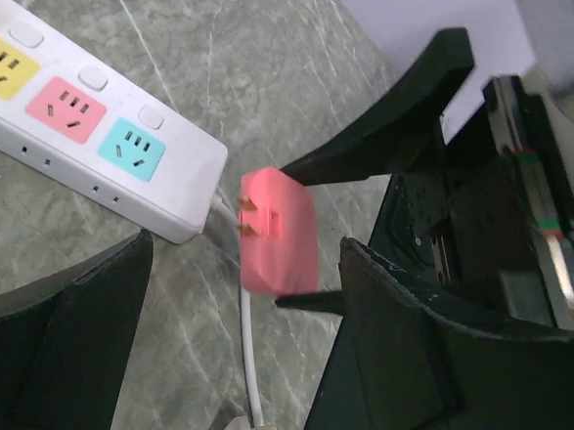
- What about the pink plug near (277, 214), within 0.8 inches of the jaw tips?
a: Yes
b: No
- b: No
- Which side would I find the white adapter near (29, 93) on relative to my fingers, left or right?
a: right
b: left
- b: left
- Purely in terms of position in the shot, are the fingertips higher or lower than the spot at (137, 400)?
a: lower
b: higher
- b: higher
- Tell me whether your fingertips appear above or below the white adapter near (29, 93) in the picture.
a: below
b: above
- a: below
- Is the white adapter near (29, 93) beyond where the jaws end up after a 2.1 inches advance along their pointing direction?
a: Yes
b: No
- a: Yes
